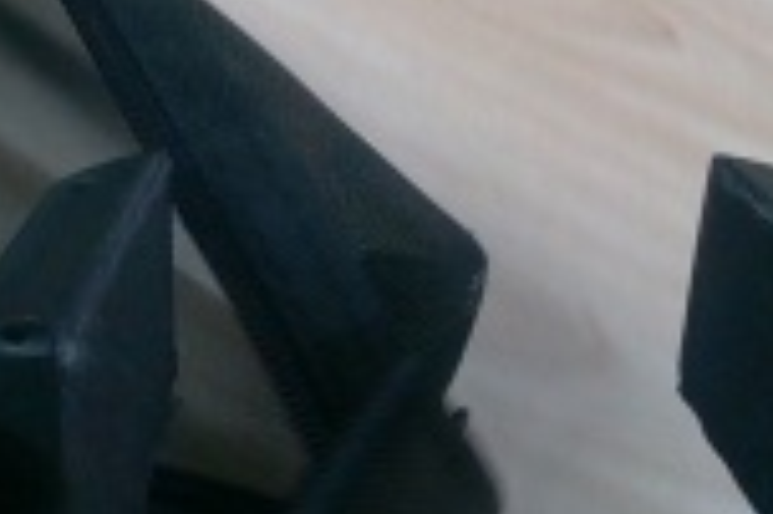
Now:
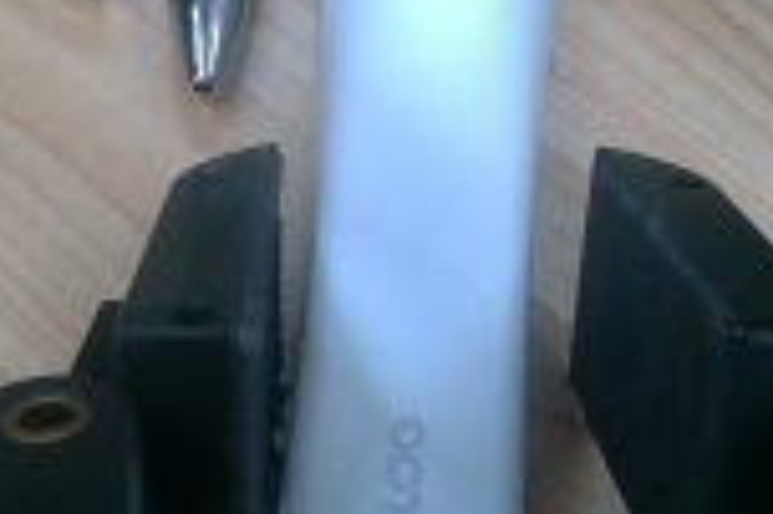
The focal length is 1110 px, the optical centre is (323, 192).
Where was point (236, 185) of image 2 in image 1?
on the gripper
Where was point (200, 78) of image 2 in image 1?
out of view
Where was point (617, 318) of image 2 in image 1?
on the gripper
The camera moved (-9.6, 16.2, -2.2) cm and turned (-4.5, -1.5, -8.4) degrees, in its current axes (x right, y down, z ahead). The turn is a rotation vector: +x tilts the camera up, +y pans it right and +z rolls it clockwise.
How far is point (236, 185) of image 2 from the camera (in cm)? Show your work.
Same point in image 1: it moves with the camera, so can't triangulate
Estimated depth ≈ 9.0 cm
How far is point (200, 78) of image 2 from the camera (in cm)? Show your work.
Same point in image 1: out of view, so can't triangulate
Estimated depth ≈ 11.7 cm
